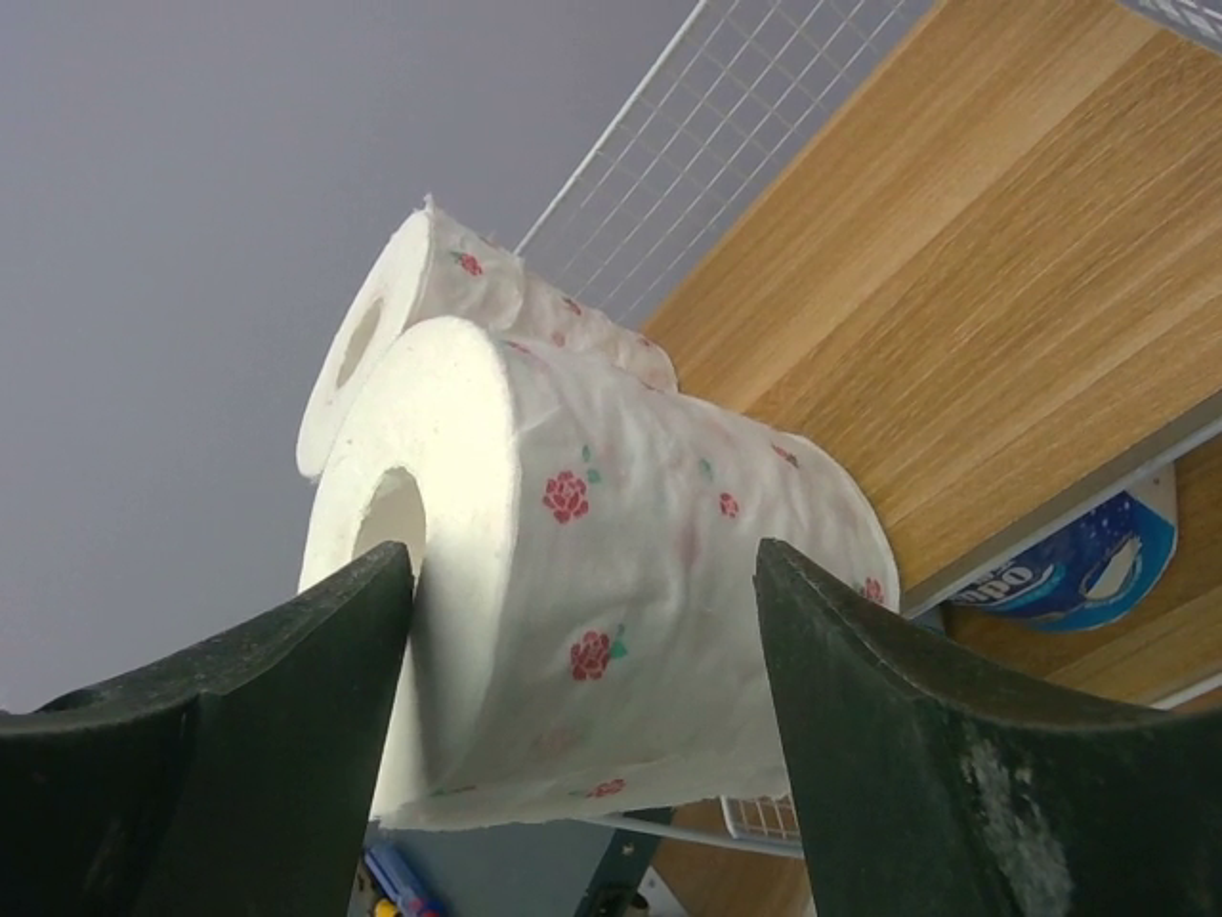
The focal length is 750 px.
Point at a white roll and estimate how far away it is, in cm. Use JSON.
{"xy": [583, 514], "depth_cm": 13.3}
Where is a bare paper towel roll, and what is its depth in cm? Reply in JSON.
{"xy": [434, 268], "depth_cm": 24.9}
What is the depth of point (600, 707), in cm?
13.9
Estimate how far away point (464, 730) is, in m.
0.126
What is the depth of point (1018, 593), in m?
0.273
